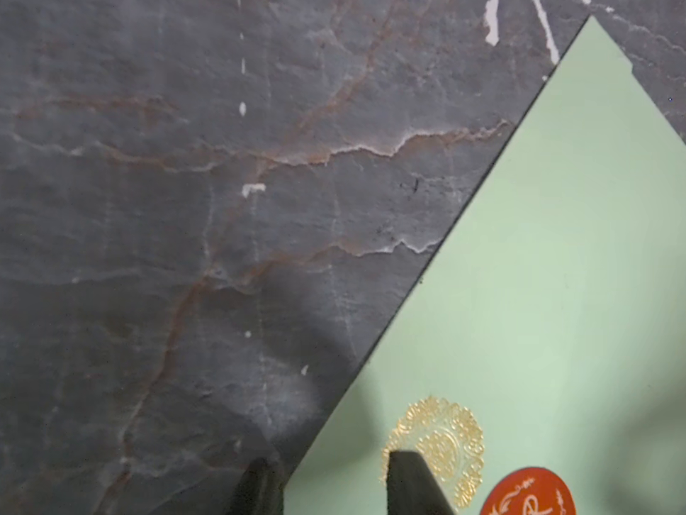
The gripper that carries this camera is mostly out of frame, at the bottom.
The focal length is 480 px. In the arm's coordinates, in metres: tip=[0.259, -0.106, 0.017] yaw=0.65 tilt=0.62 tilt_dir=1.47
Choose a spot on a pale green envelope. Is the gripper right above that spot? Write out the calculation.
Pale green envelope: pixel (575, 284)
Spot straight below the gripper: (322, 474)
Gap right in the image ≈ 0.075 m
Gap up in the image ≈ 0.033 m
Image right, in the arm's axes = (cos(yaw), sin(yaw)) = (cos(0.65), sin(0.65)) = (0.796, 0.605)
Image up, in the arm's axes = (-sin(yaw), cos(yaw)) = (-0.605, 0.796)
Move = gap right × image right + gap up × image up = 0.075 × (0.796, 0.605) + 0.033 × (-0.605, 0.796) = (0.040, 0.072) m
New position = tip + move = (0.259, -0.106) + (0.040, 0.072) = (0.299, -0.034) m
Length of the move = √(0.040² + 0.072²) = 0.082 m
Lined up (within 0.02 m)? 0.082 ≥ 0.02, so no
